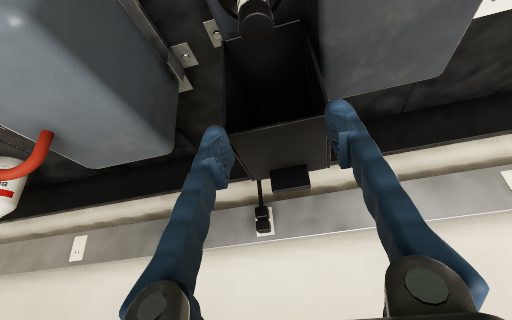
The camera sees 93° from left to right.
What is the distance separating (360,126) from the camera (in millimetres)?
134

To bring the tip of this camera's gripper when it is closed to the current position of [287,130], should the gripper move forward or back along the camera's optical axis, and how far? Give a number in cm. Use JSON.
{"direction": "forward", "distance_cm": 3.6}

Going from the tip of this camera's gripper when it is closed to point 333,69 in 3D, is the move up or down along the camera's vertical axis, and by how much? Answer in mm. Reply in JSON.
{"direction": "up", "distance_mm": 76}

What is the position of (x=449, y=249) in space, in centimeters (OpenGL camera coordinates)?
(5.5, -2.5, -6.9)

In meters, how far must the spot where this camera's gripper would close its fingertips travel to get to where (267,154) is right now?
0.071

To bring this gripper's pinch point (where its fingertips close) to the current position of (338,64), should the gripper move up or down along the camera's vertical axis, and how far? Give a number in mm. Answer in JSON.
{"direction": "up", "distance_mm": 79}

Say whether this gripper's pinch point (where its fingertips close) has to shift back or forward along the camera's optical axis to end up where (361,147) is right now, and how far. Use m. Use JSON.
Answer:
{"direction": "back", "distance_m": 0.057}

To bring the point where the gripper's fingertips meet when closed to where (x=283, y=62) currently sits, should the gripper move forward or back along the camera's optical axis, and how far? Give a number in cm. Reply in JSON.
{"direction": "forward", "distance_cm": 13.1}

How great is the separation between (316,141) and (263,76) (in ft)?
0.456

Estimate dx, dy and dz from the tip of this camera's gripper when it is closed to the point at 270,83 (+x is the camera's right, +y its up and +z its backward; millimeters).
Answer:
(5, 86, -160)

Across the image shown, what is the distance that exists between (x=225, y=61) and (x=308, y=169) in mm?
150

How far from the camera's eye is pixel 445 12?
211mm

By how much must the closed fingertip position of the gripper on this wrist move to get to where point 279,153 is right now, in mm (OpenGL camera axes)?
(9, -12, -70)

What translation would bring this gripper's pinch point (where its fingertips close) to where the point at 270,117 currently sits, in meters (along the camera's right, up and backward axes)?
(0.005, 0.039, -0.159)

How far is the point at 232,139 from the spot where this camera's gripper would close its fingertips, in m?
0.055

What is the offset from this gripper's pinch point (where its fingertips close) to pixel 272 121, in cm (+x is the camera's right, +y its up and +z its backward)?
(0.8, 3.3, -15.6)

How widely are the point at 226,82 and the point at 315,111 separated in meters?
0.111

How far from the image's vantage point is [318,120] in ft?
0.664

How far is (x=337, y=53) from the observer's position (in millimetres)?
240

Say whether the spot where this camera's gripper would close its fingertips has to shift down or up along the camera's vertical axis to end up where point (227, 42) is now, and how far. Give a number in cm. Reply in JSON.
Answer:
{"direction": "up", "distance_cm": 11.4}
